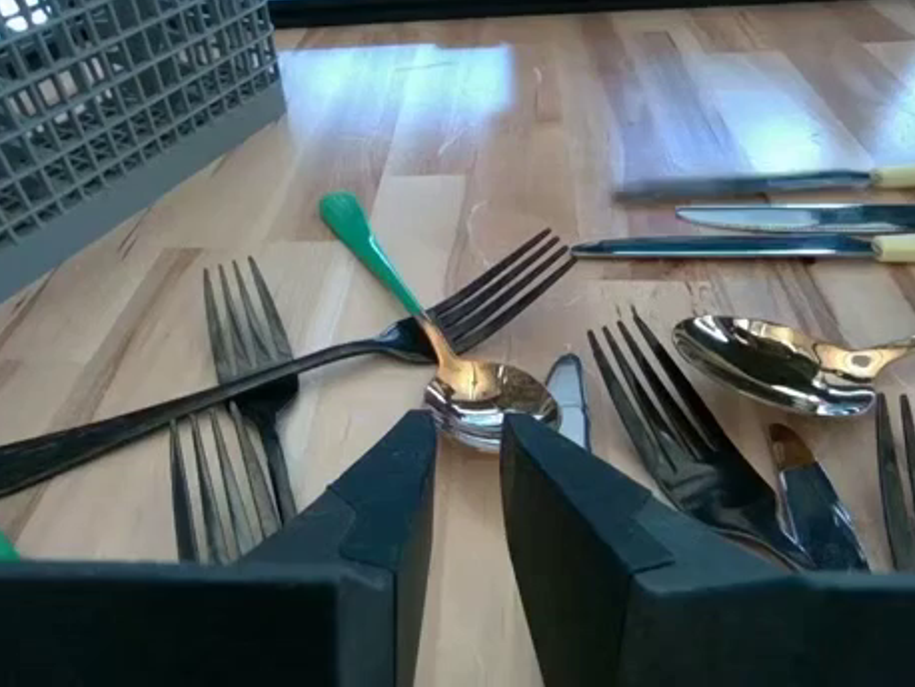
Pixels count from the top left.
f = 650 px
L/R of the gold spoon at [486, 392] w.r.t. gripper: right
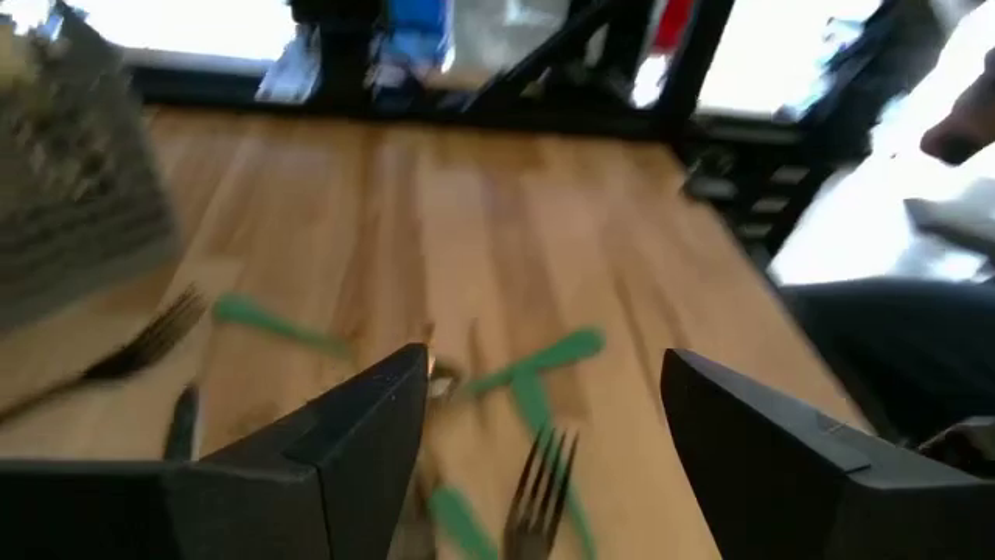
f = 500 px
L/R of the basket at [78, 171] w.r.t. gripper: left
